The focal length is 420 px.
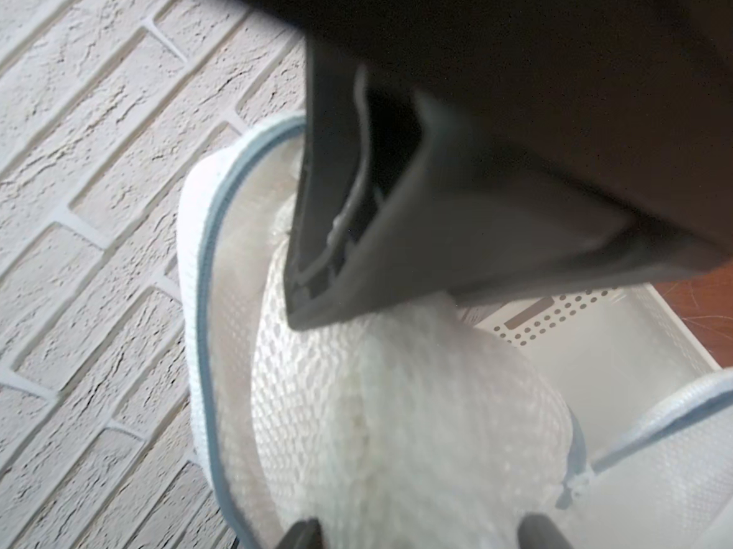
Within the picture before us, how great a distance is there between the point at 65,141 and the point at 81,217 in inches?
2.50

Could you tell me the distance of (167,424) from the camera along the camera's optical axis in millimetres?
513

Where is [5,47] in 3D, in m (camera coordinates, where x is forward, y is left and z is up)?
(0.397, 0.292, 0.174)

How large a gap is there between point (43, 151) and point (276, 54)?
0.236m

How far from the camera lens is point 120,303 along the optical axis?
46.9cm

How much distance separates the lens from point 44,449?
1.517ft

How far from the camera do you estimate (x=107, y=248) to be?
45.6cm

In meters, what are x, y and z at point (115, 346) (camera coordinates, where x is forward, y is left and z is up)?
(0.475, 0.257, -0.072)

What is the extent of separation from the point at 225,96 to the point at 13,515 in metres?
0.451

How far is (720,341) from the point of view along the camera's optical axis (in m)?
0.387

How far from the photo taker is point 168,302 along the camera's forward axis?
488 millimetres

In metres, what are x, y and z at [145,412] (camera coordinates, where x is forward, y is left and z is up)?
(0.501, 0.241, -0.145)

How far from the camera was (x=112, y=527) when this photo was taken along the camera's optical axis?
0.509 metres

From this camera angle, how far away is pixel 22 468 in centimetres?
45.7

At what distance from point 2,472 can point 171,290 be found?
0.219 meters

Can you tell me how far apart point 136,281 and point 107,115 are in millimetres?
151

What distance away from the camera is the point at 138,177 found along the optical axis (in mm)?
457

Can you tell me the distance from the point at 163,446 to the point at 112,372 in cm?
10.2
